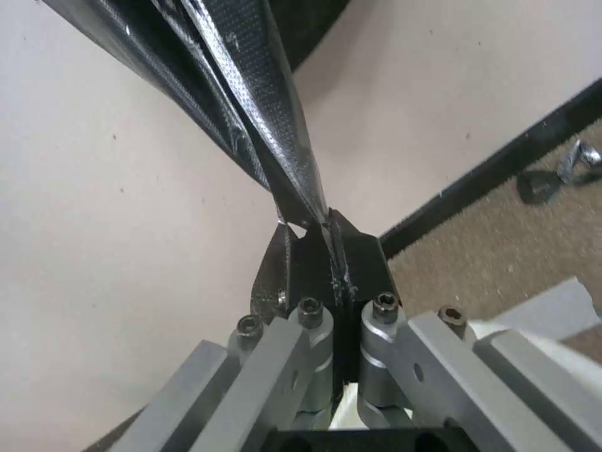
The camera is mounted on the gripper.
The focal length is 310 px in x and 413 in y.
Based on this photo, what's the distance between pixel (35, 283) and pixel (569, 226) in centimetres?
around 87.9 centimeters

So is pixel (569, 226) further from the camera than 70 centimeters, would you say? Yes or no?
no

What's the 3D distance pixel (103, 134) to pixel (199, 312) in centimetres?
around 34.6 centimeters

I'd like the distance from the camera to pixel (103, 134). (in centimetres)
around 38.9 centimeters

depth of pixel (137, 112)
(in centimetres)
around 37.8 centimeters

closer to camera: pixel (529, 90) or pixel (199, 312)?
pixel (529, 90)

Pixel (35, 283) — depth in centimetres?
around 53.4 centimeters

